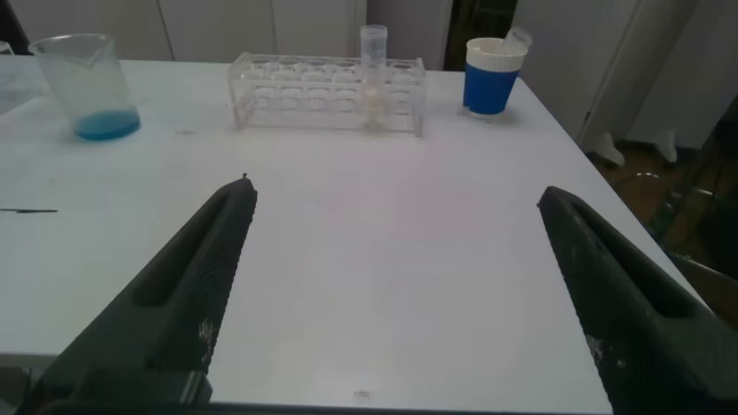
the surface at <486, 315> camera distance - 28.0 centimetres
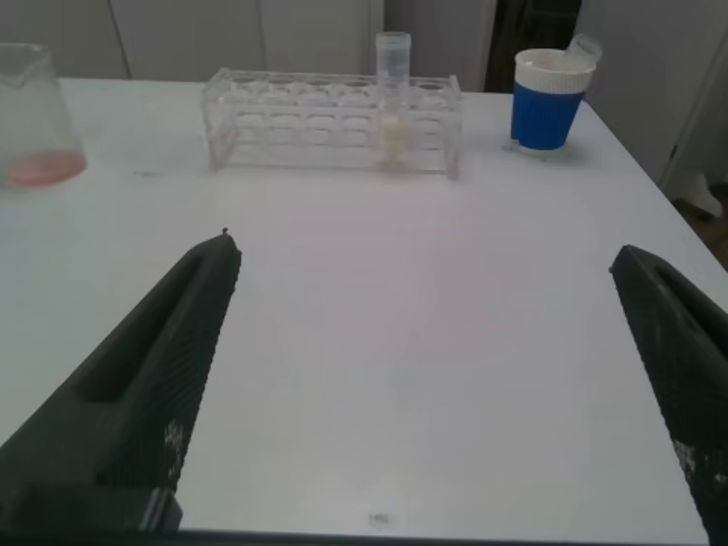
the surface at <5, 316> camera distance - 33.3 centimetres
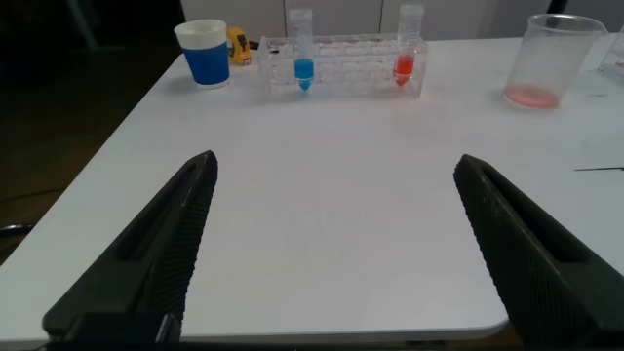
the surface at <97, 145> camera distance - 175.6 centimetres
